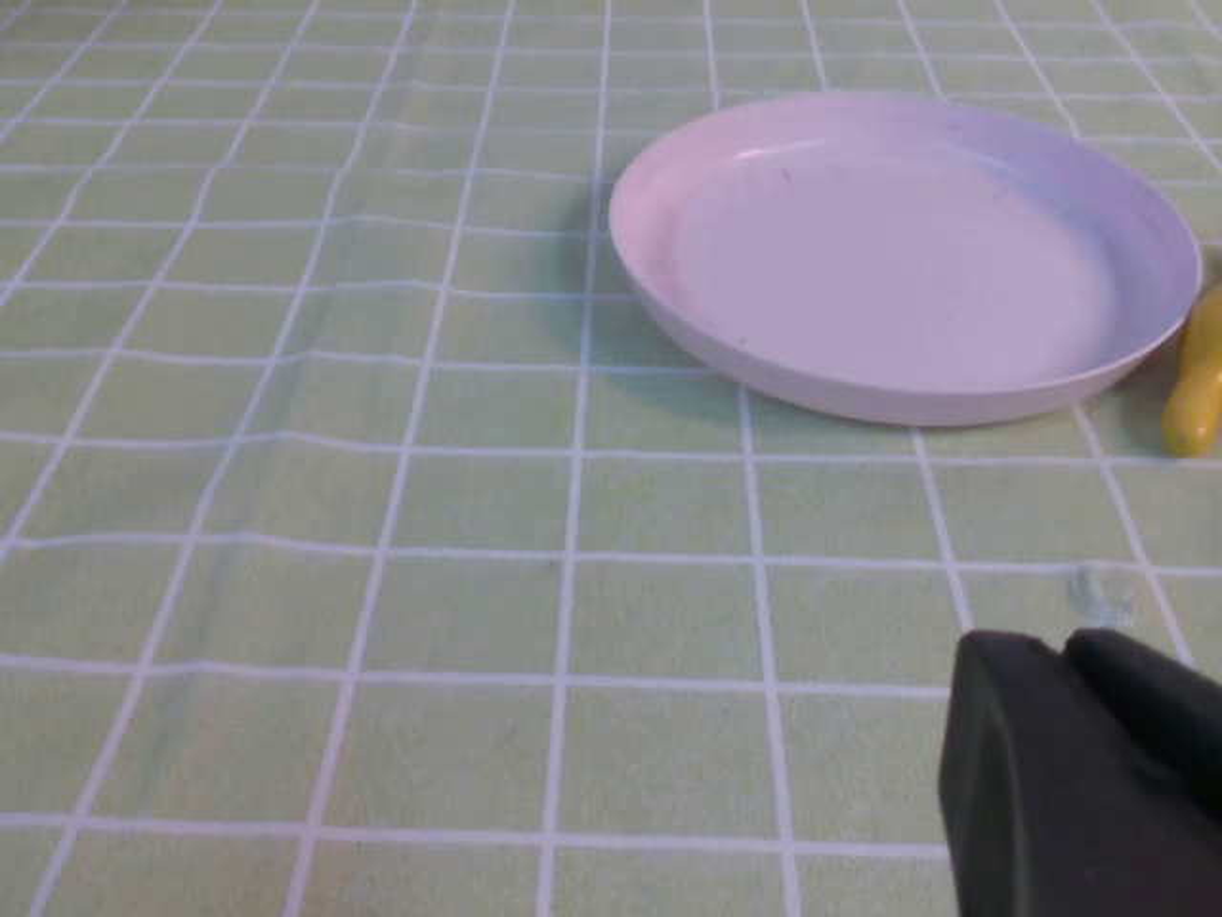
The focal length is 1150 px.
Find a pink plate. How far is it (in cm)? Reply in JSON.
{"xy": [871, 256], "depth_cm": 39.6}
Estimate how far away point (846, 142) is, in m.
0.45
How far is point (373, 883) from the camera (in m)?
0.23
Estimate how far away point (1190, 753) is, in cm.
8.6
